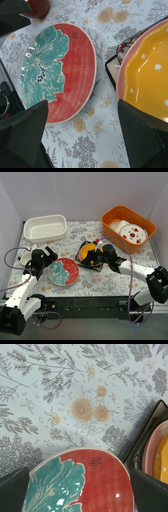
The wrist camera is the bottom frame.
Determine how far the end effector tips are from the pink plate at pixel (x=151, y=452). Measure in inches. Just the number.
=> 9
